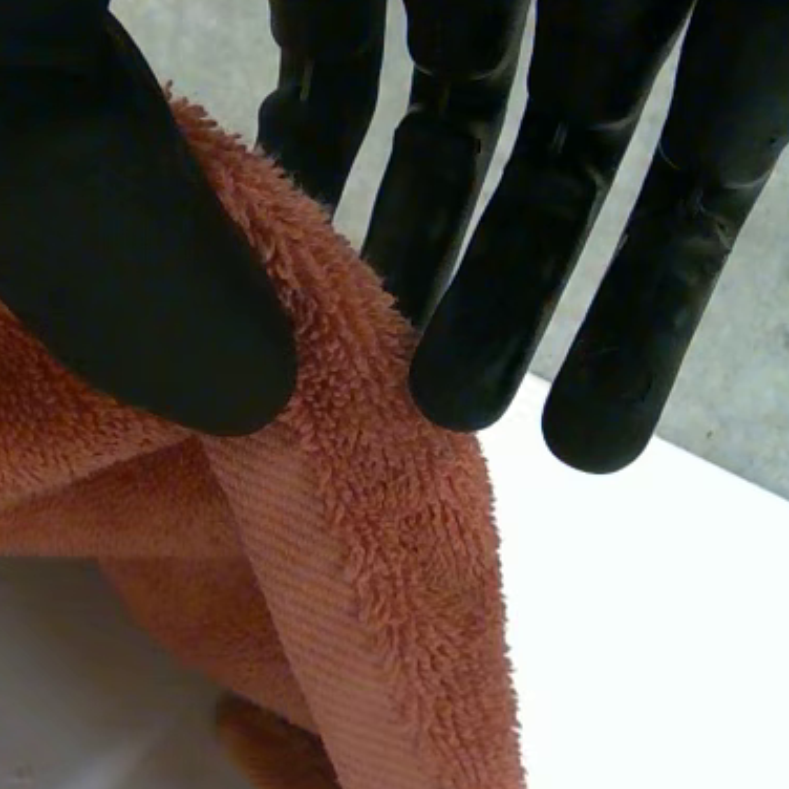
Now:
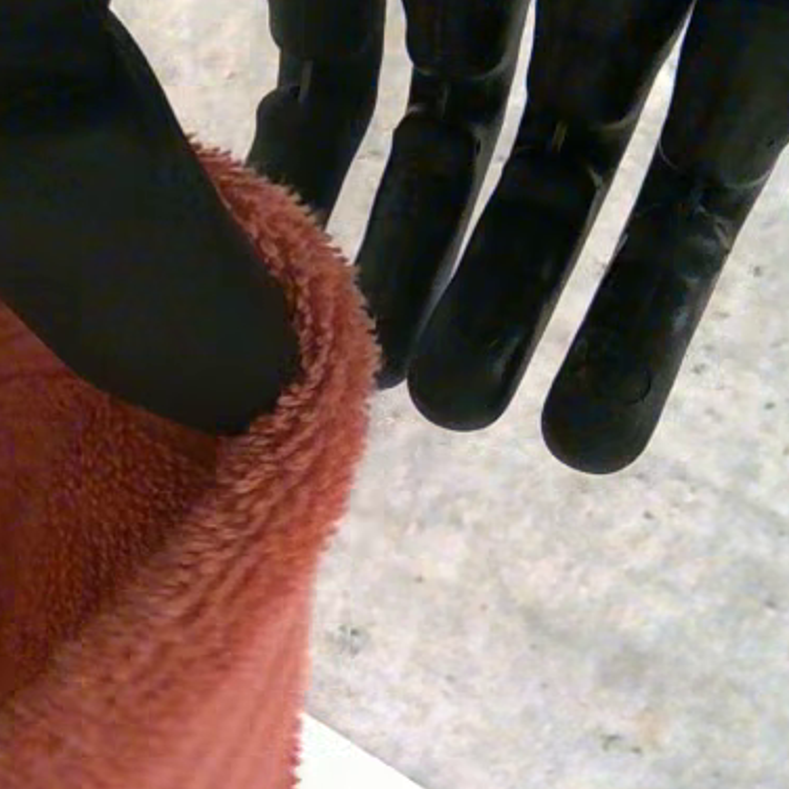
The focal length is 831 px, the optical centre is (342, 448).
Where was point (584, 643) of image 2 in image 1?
[770, 236]
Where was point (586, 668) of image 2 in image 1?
[771, 263]
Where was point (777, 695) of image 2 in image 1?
out of view
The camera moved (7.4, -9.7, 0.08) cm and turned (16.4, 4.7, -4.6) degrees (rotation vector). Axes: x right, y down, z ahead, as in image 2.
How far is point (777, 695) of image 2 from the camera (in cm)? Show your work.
In image 1: out of view, so can't triangulate
Depth by eye ≈ 56.3 cm
